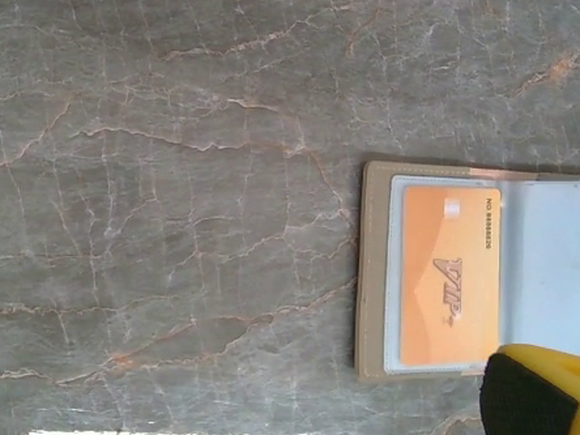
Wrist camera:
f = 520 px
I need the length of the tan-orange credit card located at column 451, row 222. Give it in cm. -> About 8.5 cm.
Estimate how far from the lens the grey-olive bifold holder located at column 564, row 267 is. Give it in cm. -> About 26.0 cm.
